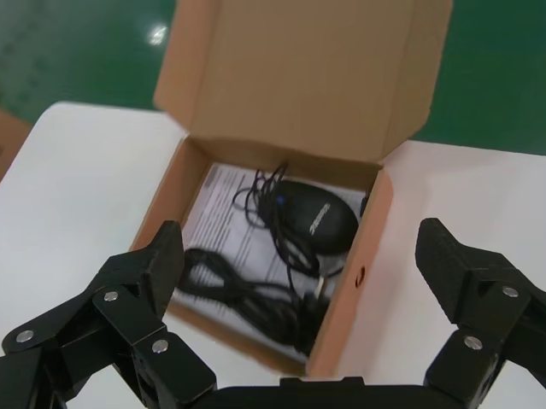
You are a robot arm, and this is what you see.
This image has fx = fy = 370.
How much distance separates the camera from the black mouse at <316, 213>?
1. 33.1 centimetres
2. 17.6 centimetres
1
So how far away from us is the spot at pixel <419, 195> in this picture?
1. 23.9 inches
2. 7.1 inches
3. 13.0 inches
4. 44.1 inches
3
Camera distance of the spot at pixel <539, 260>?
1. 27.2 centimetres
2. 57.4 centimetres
1
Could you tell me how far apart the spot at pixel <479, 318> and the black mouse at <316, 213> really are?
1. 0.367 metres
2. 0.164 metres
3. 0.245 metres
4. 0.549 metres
3
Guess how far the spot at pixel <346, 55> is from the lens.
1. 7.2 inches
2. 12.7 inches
2
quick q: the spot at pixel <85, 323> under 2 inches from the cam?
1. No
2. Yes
1
